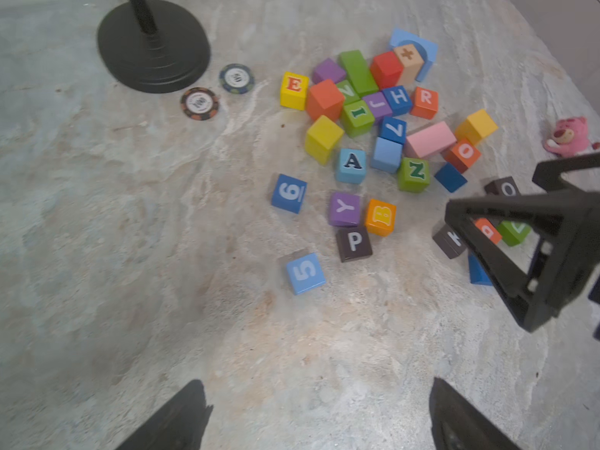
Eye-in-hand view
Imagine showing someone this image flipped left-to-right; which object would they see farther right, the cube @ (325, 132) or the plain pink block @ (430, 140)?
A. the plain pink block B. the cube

B. the cube

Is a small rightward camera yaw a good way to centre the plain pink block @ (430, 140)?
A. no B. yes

B. yes

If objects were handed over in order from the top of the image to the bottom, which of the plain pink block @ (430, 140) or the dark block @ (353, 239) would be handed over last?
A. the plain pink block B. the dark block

B. the dark block

